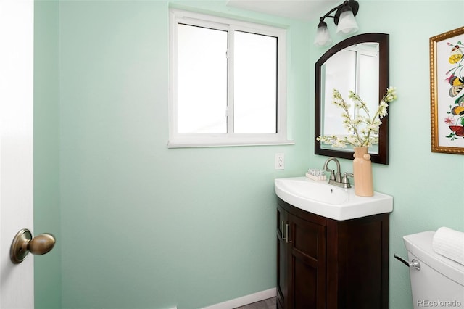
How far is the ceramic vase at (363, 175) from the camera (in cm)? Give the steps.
Edge pixels: (361, 147), (364, 196)
Physical span: about 27.4 cm
Span in pixels = sqrt((364 - 361)^2 + (196 - 147)^2) = 49 px
Focal length: about 230 px
Depth = focal length * physical span / span in pixels = 230 * 27.4 / 49 = 128.6 cm
